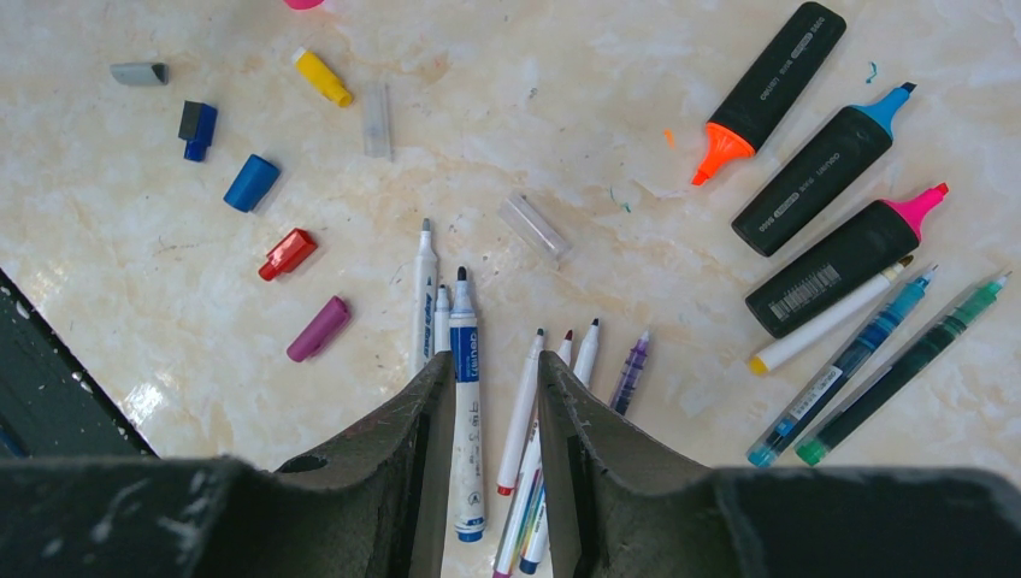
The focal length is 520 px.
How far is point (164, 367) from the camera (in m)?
0.31
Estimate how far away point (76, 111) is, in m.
0.33
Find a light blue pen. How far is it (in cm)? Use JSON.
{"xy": [834, 376], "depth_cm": 23.9}
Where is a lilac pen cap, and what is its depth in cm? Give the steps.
Pixel: (331, 319)
Edge pixels: (296, 360), (345, 303)
Size in pixels = sqrt((345 - 296)**2 + (360 - 303)**2) = 75 px
Real size ~ 4.2 cm
Distance from the camera = focal length * real size / size in pixels = 520 * 4.2 / 75 = 29.1 cm
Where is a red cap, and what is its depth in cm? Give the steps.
Pixel: (295, 247)
Edge pixels: (262, 278), (309, 235)
Size in pixels = sqrt((309 - 262)**2 + (278 - 235)**2) = 64 px
Real size ~ 3.7 cm
Distance from the camera = focal length * real size / size in pixels = 520 * 3.7 / 64 = 30.1 cm
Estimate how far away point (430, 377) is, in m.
0.12
